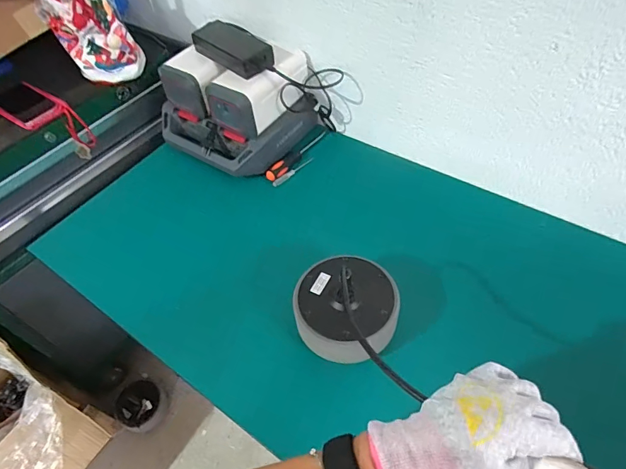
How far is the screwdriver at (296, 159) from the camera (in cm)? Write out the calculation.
Edge pixels: (264, 174), (328, 131)
Physical size across the view ~ 16.3 cm
Size in pixels = sqrt((328 - 264)**2 + (174 - 131)**2) = 77 px
Focal length ~ 410 px
Depth = focal length * physical size / size in pixels = 410 * 16.3 / 77 = 86.8 cm
